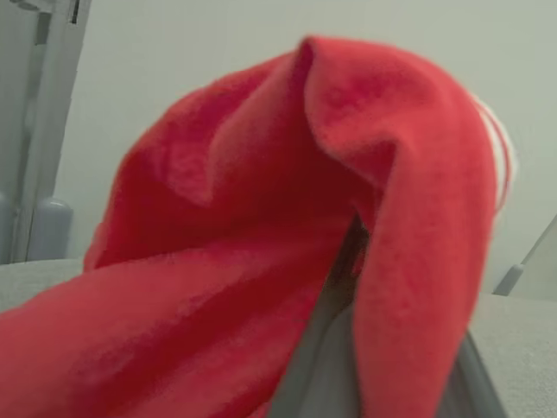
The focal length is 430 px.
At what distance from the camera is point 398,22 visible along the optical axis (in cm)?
55.6

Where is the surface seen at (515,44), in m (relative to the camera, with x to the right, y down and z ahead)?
(0.378, -0.265, 0.607)

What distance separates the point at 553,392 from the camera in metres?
0.39

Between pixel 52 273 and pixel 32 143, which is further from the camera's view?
pixel 32 143

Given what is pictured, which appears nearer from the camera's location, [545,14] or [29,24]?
[29,24]

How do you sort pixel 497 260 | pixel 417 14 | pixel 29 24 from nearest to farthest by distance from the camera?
pixel 29 24 < pixel 417 14 < pixel 497 260

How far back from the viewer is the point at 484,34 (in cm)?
58.8

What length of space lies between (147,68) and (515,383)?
0.54 metres

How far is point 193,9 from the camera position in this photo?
51.0 cm

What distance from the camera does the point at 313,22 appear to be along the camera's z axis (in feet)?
1.77

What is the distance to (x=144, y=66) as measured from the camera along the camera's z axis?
53.9 centimetres

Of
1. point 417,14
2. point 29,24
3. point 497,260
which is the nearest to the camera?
point 29,24

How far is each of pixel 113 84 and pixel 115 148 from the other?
84mm

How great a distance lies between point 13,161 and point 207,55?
0.27 metres

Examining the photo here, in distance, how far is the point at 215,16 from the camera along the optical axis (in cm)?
51.8

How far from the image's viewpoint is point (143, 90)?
21.80 inches

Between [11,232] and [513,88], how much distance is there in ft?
2.55

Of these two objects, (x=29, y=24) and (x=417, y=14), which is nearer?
(x=29, y=24)

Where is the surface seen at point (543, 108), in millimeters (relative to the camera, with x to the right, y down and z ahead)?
(482, -184, 688)

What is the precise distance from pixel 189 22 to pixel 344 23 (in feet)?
0.63

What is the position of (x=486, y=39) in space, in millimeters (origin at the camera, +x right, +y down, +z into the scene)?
(318, -263, 593)

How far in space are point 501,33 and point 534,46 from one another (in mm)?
80

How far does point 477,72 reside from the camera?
0.62 meters
